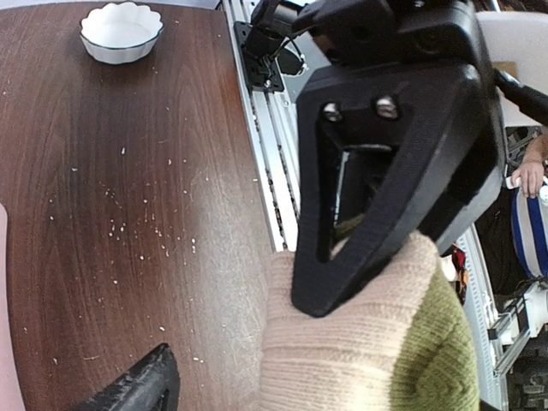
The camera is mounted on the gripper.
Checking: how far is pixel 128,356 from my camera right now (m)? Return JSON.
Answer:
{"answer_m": 0.255}
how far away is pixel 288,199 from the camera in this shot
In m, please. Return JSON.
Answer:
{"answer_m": 0.412}
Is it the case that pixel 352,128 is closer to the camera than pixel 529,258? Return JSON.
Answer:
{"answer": true}
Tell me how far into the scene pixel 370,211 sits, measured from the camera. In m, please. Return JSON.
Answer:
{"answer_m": 0.071}
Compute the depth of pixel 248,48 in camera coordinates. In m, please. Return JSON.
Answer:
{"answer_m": 0.459}
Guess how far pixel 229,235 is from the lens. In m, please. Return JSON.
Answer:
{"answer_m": 0.355}
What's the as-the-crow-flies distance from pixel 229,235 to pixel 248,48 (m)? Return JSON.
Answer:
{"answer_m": 0.341}
